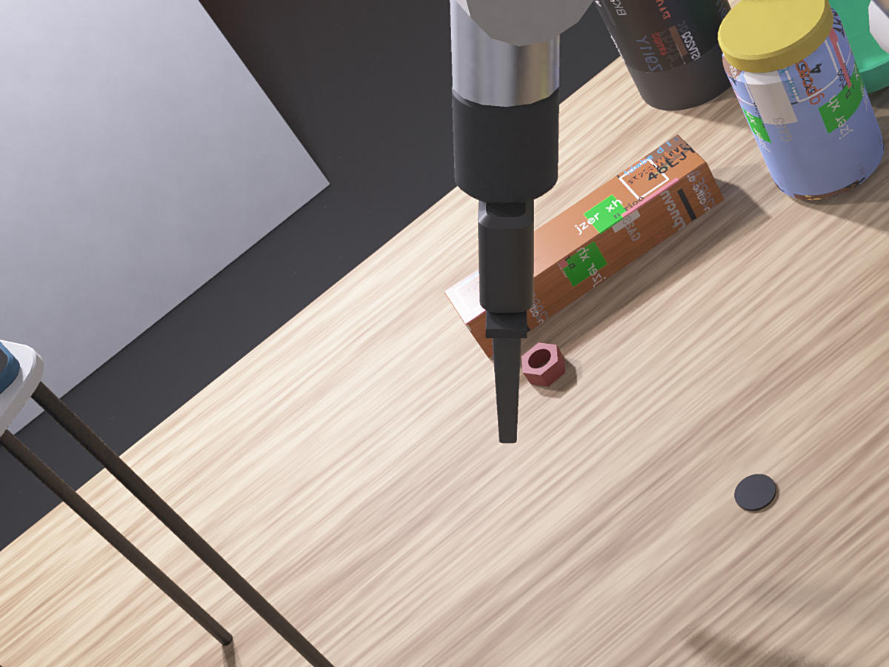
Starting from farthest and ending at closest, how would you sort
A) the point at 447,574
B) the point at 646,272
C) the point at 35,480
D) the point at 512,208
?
the point at 35,480, the point at 646,272, the point at 447,574, the point at 512,208

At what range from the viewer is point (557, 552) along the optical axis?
913 mm

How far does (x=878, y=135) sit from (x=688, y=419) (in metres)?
0.23

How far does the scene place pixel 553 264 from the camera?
1.02 meters

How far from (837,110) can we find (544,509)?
1.024ft

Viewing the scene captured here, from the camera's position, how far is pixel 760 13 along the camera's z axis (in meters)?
0.94

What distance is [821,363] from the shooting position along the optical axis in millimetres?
913

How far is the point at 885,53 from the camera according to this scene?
3.470ft

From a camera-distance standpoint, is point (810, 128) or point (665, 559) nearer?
point (665, 559)

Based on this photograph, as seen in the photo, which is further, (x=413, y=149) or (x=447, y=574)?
(x=413, y=149)

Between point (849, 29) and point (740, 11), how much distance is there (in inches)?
6.71

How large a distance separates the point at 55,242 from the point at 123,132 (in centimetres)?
19.4

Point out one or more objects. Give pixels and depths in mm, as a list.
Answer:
- coin (755, 492): 872 mm
- nut (540, 358): 1018 mm

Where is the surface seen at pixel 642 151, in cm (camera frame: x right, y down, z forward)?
(14.8, -13.6, 111.7)

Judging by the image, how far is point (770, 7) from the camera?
3.086ft

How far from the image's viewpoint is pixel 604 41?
228.1 centimetres

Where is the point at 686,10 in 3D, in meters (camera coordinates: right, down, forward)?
(0.172, -0.230, 1.065)

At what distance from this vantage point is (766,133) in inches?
38.04
